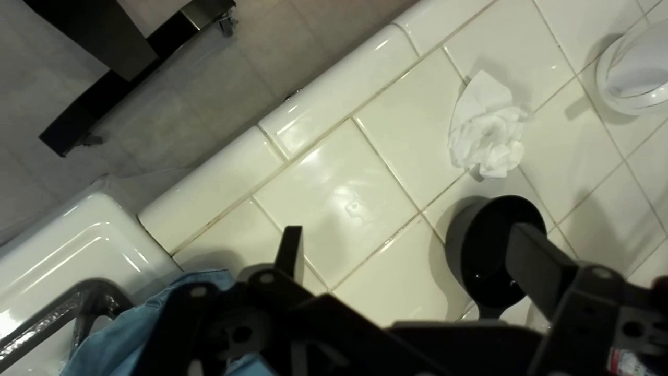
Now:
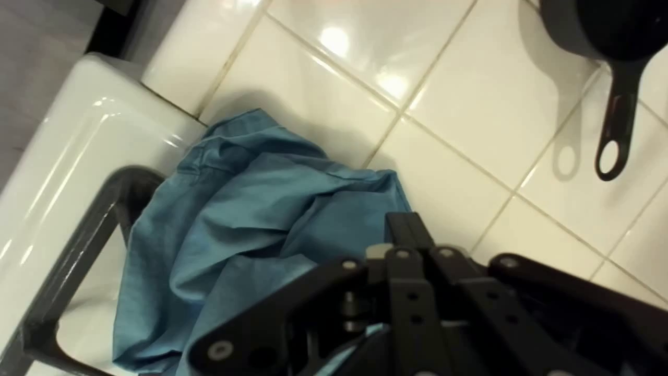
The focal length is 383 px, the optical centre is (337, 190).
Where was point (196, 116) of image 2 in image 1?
[171, 254]
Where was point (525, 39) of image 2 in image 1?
[431, 262]
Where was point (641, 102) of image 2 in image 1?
hidden
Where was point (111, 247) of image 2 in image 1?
[53, 342]
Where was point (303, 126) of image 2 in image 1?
hidden
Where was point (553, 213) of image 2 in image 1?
out of view
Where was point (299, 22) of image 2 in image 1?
[274, 208]
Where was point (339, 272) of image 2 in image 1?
on the gripper
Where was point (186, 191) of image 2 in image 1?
[143, 317]
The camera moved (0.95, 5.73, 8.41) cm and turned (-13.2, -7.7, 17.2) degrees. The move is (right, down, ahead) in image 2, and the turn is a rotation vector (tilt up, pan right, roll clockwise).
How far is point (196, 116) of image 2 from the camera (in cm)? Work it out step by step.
Match in image 1: (171, 254)
Lens distortion: small
Corrected for the turn = (171, 254) rotated by (13.2, 7.7, -17.2) degrees = (243, 201)
Parallax in y = 201 - 116 = 85 px
Pixels from centre = 201 - 190 = 11 px
Depth = (focal length * move down - pixels from centre * move ahead) / parallax = (383 * 5.73 - 11 * 8.41) / 85 = (2194.59 - 92.51) / 85 = 2102.08 / 85 = 24.7 cm
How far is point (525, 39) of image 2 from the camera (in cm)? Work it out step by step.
Match in image 1: (431, 262)
Lens distortion: small
Corrected for the turn = (431, 262) rotated by (13.2, 7.7, -17.2) degrees = (491, 135)
Parallax in y = 135 - 39 = 96 px
Pixels from centre = 135 - 190 = -55 px
Depth = (focal length * move down - pixels from centre * move ahead) / parallax = (383 * 5.73 - (-55) * 8.41) / 96 = (2194.59 - (-462.55)) / 96 = 2657.14 / 96 = 27.7 cm
